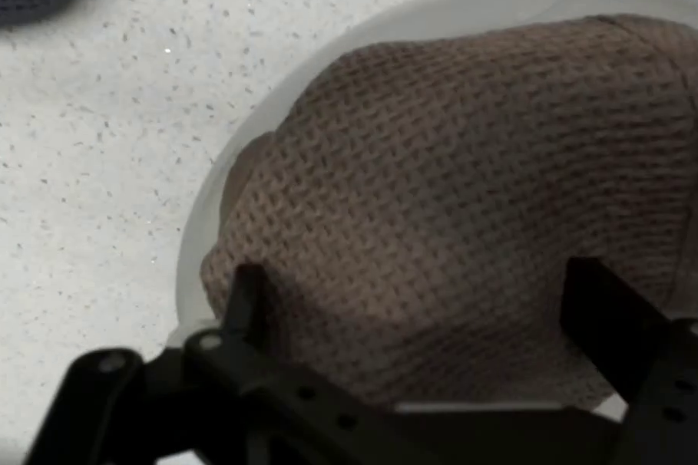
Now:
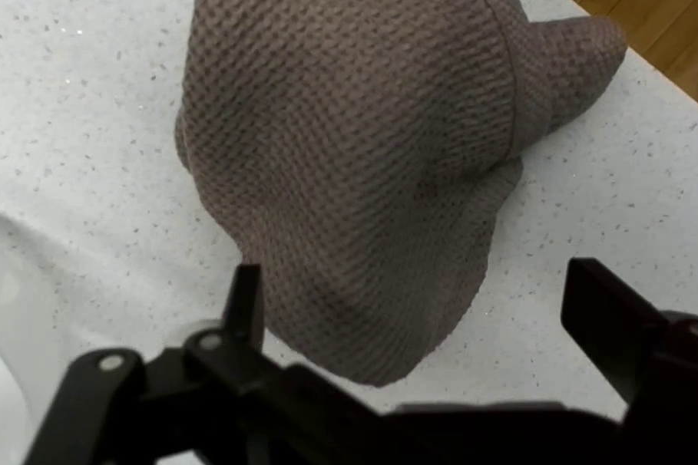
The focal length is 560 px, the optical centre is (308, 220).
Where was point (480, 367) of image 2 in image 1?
out of view
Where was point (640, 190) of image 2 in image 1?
out of view
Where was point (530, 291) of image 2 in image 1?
out of view
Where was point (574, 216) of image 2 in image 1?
out of view
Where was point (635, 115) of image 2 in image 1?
out of view
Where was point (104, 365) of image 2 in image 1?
on the gripper
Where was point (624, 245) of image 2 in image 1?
out of view
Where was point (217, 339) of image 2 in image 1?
on the gripper
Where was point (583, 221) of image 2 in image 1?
out of view
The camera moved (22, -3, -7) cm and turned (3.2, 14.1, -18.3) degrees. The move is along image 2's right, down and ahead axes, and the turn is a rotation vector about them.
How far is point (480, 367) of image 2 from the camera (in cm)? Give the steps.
In image 1: out of view, so can't triangulate
Depth by eye ≈ 34.5 cm
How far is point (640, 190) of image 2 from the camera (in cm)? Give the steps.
In image 1: out of view, so can't triangulate
Depth by eye ≈ 29.0 cm
